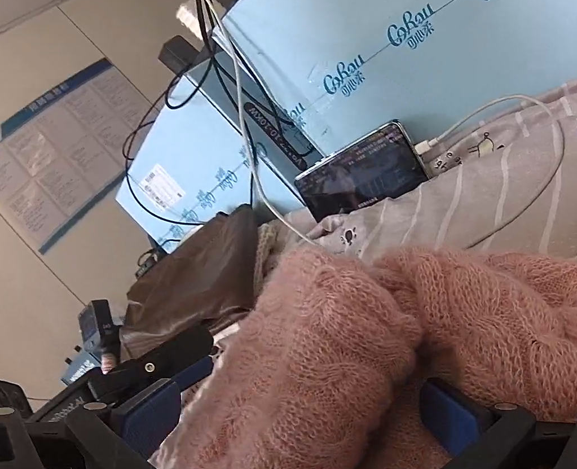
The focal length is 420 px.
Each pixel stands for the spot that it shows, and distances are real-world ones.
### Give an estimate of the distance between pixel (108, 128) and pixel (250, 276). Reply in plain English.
Straight line: 229 cm.

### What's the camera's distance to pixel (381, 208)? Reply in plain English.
About 40 cm.

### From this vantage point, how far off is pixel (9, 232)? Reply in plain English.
187 cm or so.

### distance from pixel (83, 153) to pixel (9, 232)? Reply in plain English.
It comes to 64 cm.

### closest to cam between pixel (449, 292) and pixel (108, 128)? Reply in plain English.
Looks like pixel (449, 292).

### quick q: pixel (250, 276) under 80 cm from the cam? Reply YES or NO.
YES

